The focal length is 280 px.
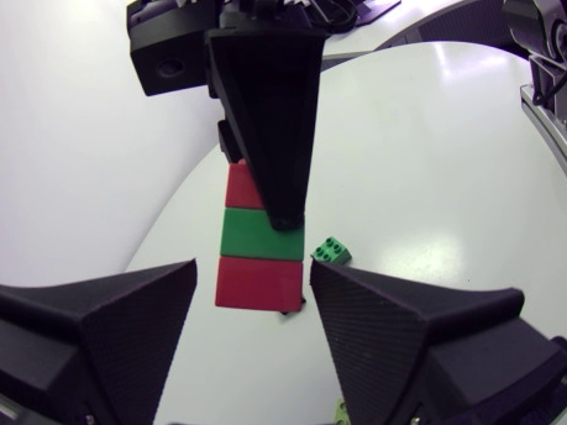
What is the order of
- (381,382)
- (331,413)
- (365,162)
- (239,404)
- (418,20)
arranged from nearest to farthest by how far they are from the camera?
(381,382)
(331,413)
(239,404)
(365,162)
(418,20)

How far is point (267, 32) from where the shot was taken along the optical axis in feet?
0.312

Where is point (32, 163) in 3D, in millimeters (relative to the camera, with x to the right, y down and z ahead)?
(-581, -104, 453)

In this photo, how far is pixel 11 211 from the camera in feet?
1.308

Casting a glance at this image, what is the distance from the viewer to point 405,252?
0.923 ft

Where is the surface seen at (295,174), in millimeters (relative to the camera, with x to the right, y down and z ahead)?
(5, -14, 101)

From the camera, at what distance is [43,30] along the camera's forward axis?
446 millimetres

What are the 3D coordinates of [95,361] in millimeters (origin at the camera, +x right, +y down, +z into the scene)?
(-39, 33, 44)

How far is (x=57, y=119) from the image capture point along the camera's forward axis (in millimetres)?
514

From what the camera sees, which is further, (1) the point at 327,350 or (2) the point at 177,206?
(2) the point at 177,206

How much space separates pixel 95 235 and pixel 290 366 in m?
0.584

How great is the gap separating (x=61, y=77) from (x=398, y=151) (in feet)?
2.711

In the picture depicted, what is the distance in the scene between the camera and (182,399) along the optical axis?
282mm

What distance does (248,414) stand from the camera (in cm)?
23.7

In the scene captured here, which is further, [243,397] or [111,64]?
[111,64]

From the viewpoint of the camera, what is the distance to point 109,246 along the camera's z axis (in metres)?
0.615

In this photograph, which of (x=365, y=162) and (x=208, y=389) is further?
(x=365, y=162)

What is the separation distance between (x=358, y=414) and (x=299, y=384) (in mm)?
185

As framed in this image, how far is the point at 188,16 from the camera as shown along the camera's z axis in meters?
0.125

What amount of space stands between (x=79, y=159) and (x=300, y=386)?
695 millimetres

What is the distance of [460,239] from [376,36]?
900 millimetres

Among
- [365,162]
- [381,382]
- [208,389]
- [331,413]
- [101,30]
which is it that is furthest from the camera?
[101,30]

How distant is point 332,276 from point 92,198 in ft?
2.299
